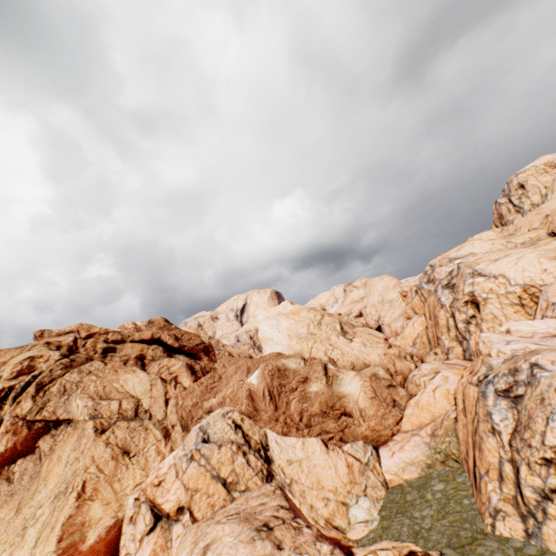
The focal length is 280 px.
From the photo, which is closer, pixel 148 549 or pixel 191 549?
pixel 191 549

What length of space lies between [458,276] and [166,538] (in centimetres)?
4408

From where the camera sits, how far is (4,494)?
2484cm

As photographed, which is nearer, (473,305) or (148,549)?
(148,549)

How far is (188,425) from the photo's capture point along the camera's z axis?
32.1 meters

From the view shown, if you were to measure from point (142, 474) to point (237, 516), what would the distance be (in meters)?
25.6

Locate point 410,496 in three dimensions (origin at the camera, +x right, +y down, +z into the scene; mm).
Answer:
(10254, 16910, 21516)

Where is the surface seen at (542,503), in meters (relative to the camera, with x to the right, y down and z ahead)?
(12.73, 10.85, 13.38)

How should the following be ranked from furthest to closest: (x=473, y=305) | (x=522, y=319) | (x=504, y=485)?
1. (x=473, y=305)
2. (x=522, y=319)
3. (x=504, y=485)

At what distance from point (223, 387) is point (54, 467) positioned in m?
16.7

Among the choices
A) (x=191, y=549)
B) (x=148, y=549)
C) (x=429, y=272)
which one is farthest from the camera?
(x=429, y=272)

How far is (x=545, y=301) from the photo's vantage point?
28047mm

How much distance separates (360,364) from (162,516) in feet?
81.4

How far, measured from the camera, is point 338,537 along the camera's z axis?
19578 mm

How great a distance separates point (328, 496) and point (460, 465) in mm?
10776

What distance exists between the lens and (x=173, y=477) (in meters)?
23.8

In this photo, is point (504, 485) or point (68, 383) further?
point (68, 383)

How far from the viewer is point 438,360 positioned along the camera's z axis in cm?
3975

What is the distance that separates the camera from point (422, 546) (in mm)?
16438

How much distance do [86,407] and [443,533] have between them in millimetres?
33204

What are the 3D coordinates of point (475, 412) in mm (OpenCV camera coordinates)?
(13430, 9121, 18891)

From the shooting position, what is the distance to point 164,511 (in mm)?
22438

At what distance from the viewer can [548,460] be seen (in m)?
13.2
